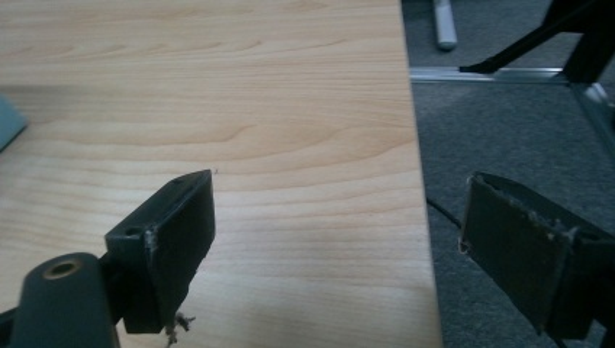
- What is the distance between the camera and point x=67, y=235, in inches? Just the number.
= 5.7
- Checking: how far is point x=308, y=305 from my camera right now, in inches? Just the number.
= 4.5
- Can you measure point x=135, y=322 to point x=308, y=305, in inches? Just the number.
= 2.5
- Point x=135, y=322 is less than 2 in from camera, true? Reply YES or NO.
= NO
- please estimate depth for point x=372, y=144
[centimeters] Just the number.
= 16.4
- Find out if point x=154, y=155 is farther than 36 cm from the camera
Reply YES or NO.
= NO
